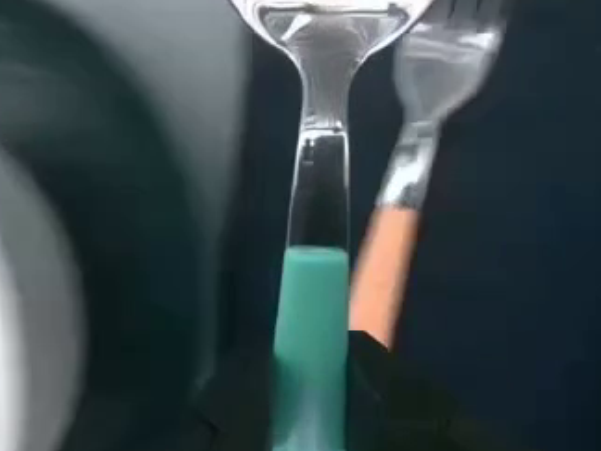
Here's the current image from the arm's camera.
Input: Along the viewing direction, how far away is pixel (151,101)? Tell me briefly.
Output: 7.3 inches, roughly.
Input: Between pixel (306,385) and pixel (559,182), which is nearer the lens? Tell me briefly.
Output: Pixel (306,385), it seems.
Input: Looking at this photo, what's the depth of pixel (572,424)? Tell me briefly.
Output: 6.6 inches from the camera.
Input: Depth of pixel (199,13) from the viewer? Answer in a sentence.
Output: The camera is 7.8 inches from pixel (199,13).
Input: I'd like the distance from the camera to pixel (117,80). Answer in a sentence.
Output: It's roughly 7.4 inches from the lens.
